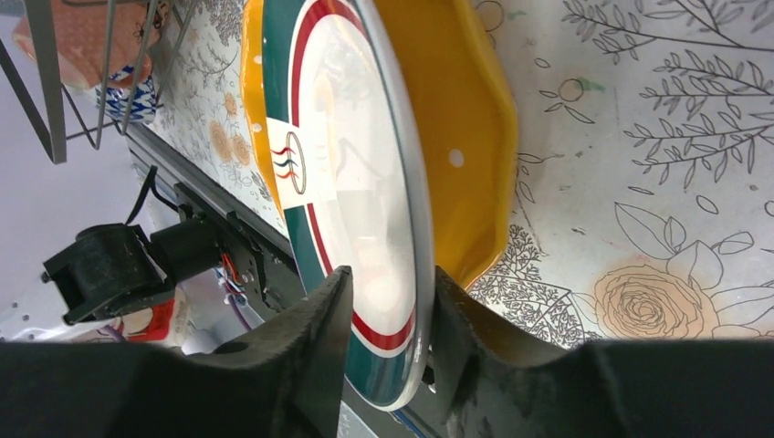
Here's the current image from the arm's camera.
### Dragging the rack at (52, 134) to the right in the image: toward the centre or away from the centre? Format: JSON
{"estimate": "toward the centre"}

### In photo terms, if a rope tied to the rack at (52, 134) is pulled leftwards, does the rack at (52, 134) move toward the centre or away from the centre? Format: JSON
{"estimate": "away from the centre"}

